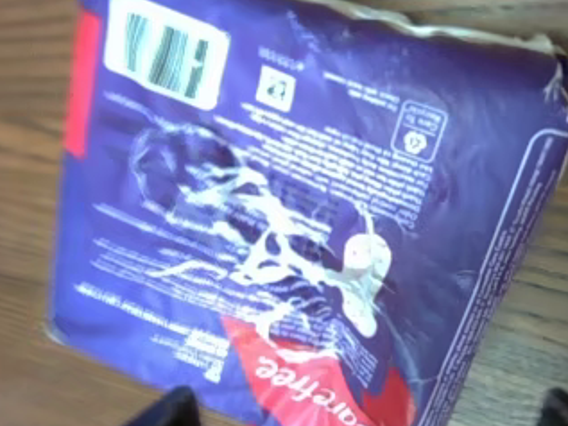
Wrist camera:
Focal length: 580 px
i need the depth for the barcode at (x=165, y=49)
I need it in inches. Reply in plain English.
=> In camera coordinates, the barcode at (x=165, y=49) has a depth of 5.4 in.
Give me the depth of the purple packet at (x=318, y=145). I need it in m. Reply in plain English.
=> In camera coordinates, the purple packet at (x=318, y=145) has a depth of 0.131 m.
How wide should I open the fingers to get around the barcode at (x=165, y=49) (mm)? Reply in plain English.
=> In reality, the barcode at (x=165, y=49) is 19 mm wide.
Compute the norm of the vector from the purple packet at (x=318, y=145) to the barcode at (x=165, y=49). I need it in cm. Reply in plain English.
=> The purple packet at (x=318, y=145) and the barcode at (x=165, y=49) sit about 4.4 cm from each other.
